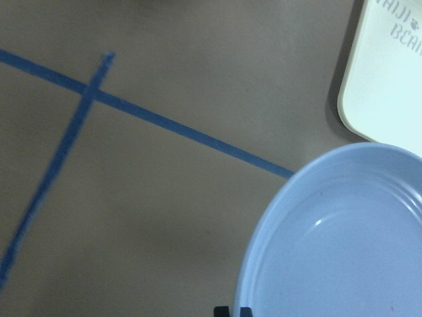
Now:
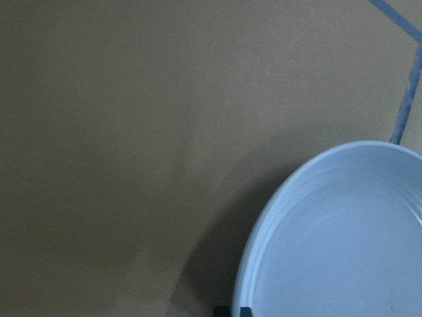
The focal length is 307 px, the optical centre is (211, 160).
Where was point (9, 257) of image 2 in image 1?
out of view
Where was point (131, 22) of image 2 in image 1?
hidden
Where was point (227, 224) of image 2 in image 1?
out of view
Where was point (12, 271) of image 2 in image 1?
out of view
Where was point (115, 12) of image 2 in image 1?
hidden
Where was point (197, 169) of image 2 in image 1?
out of view
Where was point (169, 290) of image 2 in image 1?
out of view
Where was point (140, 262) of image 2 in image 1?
out of view
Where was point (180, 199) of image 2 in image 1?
out of view
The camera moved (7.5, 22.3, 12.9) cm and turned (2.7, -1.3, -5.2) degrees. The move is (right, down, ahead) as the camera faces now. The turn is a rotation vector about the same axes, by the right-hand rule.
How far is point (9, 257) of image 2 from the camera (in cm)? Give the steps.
Same point in image 1: out of view, so can't triangulate
Depth by eye ~ 13.6 cm
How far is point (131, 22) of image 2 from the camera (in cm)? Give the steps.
Same point in image 1: hidden, so can't triangulate
Depth by eye ~ 16.3 cm
